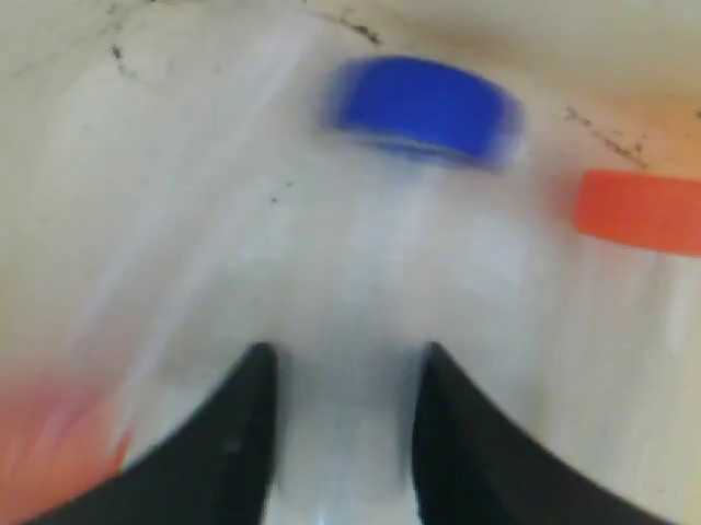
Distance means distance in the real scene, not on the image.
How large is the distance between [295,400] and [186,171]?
5.6 centimetres

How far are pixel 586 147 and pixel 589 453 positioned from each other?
6.6 centimetres

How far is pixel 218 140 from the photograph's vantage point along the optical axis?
11.7 cm

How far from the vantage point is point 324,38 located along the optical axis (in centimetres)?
11.7

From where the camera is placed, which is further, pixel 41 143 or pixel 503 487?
pixel 41 143

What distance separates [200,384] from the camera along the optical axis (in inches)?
4.65

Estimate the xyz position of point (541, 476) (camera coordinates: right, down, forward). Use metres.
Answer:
(0.025, 0.031, 0.071)

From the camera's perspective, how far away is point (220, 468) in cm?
7.1

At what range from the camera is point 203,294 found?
0.393 feet

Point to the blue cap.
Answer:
[422,106]

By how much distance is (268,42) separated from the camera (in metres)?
0.117

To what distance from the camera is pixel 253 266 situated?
0.120 meters

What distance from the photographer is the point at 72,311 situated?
0.385 feet

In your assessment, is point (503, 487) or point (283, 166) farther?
point (283, 166)

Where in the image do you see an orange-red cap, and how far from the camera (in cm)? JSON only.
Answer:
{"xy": [641, 211], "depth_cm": 10.6}

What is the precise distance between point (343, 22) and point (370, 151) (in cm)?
2.7

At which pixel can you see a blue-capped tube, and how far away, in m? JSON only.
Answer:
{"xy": [371, 252], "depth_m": 0.120}

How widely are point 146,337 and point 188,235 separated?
0.024 metres

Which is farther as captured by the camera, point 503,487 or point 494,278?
point 494,278

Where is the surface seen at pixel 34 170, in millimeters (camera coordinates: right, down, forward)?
(-66, -15, 114)
